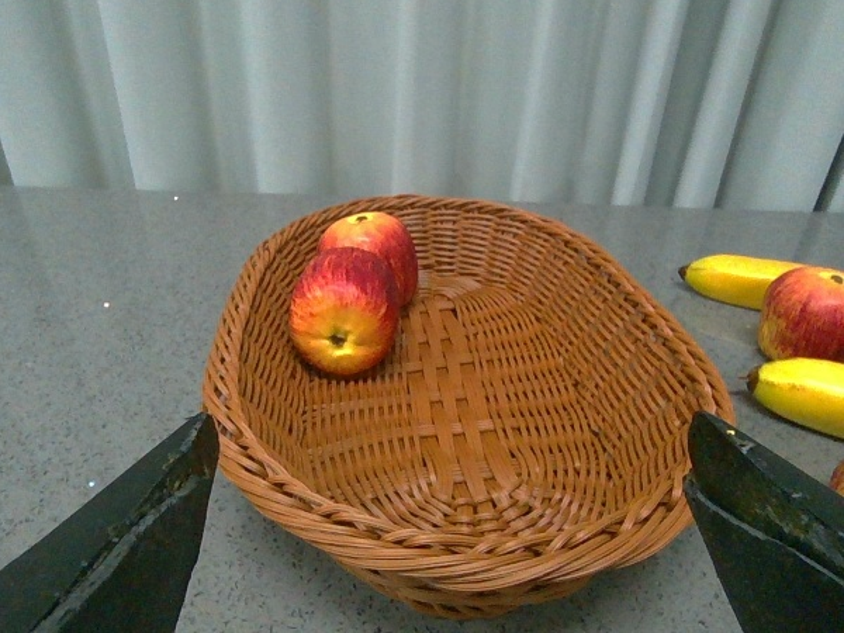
If this photo were printed on clear film and viewed from the front, would the apple @ (345, 298) be on the left or right of the shorter banana @ (802, 390)?
A. left
B. right
A.

Which of the table banana @ (726, 277) or the apple @ (345, 298) would come nearer the other if slid rightward in the camera's view?
A. the table banana
B. the apple
B.

